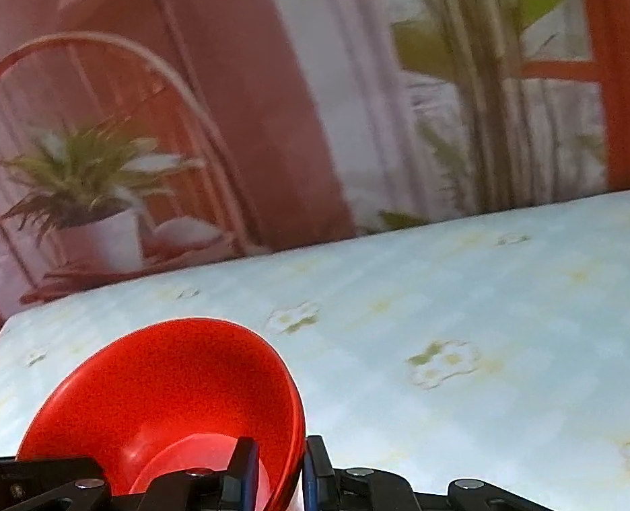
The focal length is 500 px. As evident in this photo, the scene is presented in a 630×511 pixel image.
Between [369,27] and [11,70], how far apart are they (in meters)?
0.428

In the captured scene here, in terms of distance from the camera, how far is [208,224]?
23.88 inches

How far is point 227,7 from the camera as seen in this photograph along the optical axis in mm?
449

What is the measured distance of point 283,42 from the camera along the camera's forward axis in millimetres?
464

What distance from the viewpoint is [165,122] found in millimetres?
534

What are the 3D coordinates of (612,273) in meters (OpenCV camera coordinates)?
(0.220, 0.006, 0.327)

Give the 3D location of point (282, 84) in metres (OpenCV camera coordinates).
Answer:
(-0.031, -0.175, 0.492)

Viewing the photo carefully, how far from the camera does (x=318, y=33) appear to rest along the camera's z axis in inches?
17.87

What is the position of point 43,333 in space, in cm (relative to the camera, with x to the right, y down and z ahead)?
(-32.2, 8.5, 53.2)

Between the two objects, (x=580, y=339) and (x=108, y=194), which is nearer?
(x=580, y=339)

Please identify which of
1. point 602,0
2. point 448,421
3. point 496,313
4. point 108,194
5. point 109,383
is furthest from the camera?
point 108,194

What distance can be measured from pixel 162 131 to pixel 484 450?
0.465 m

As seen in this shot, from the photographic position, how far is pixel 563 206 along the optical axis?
43.4cm

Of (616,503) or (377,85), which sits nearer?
(616,503)

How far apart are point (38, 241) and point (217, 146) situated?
34.2 centimetres

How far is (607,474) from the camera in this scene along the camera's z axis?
0.205m

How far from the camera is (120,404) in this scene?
0.609 ft

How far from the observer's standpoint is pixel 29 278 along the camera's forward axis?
726mm

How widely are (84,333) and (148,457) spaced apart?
1.173ft

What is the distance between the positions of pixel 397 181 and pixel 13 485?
45.6 cm

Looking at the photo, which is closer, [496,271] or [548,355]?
[548,355]

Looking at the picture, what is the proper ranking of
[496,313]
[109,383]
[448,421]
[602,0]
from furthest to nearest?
1. [602,0]
2. [496,313]
3. [448,421]
4. [109,383]

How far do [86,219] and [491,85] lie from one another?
51.9 cm
